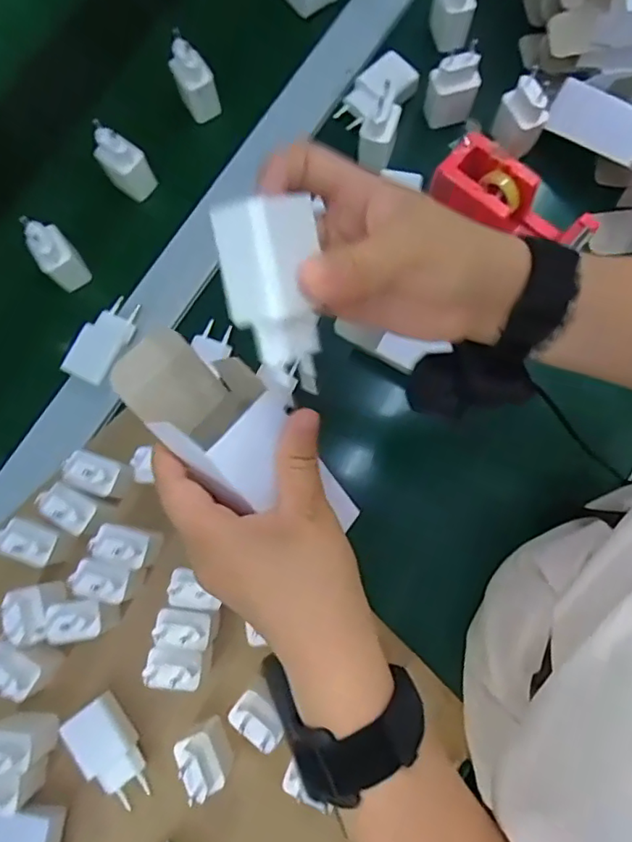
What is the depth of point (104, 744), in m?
0.417
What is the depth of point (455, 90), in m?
0.506
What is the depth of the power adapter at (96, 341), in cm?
49.3
